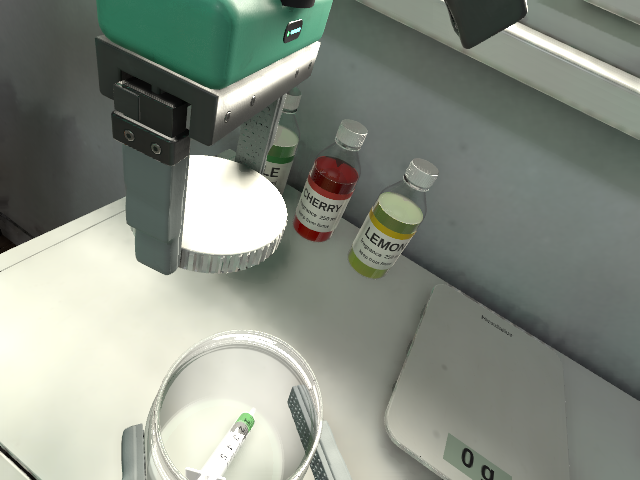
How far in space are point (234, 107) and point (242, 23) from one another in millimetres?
30

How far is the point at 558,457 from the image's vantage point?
328 millimetres

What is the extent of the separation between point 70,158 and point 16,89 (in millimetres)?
171

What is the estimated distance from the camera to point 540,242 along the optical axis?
1.372ft

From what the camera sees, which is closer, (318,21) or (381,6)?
(318,21)

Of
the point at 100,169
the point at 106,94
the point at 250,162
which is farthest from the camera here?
the point at 100,169

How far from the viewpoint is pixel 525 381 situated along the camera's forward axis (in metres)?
0.380

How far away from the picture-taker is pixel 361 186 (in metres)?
0.492

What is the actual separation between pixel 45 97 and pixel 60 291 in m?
0.637

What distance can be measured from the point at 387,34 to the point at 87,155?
68.5 centimetres

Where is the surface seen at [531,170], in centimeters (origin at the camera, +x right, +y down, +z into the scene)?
(22.8, -7.5, 38.6)

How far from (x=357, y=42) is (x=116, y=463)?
0.444 metres

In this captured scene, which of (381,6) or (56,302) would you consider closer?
(56,302)

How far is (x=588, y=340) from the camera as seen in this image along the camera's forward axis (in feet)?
1.475

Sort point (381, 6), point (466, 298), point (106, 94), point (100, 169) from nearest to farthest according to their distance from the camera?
1. point (106, 94)
2. point (381, 6)
3. point (466, 298)
4. point (100, 169)

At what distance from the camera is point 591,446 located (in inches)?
14.59

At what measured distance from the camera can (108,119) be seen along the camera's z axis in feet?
2.208

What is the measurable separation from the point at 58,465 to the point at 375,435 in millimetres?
230

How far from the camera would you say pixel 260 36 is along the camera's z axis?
12.4cm

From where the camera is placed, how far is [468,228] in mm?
450

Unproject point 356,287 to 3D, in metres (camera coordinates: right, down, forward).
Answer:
(0.043, 0.056, 0.425)

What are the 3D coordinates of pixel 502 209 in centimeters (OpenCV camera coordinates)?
(21.4, -3.6, 42.0)

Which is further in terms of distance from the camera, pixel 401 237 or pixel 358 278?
pixel 358 278
